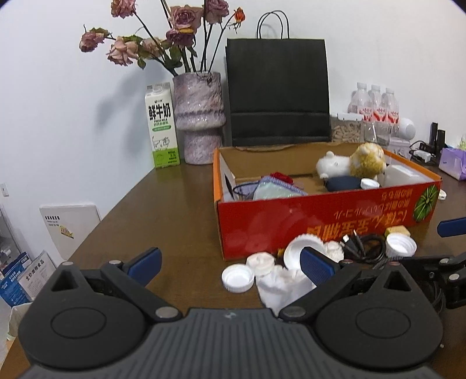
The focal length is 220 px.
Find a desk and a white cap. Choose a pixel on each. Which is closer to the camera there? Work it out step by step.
Desk: at (162, 204), depth ≈ 37.4 cm
White cap: at (237, 277), depth ≈ 19.4 cm
Comparison: 19.4 < 37.4
Closer: white cap
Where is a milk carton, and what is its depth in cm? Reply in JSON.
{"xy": [162, 125], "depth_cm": 54.9}
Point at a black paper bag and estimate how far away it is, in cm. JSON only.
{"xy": [277, 93], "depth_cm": 49.6}
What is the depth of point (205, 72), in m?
0.471
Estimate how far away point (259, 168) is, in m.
0.426
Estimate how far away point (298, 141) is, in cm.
53.8
